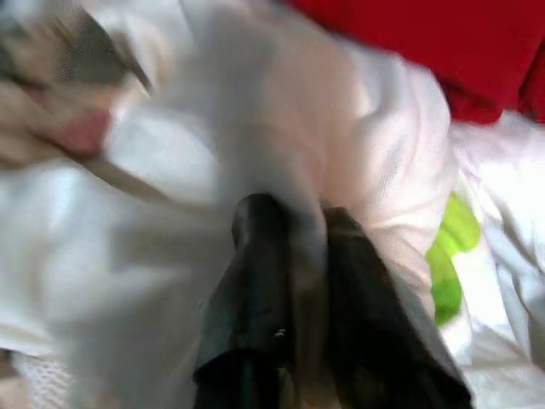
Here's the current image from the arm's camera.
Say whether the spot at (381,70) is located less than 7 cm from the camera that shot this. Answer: No.
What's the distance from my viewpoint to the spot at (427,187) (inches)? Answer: 5.0
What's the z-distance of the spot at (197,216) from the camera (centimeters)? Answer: 10.7
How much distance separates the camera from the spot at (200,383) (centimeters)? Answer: 5.8
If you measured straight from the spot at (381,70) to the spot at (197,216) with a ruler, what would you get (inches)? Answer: 3.6
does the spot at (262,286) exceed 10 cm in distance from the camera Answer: No.
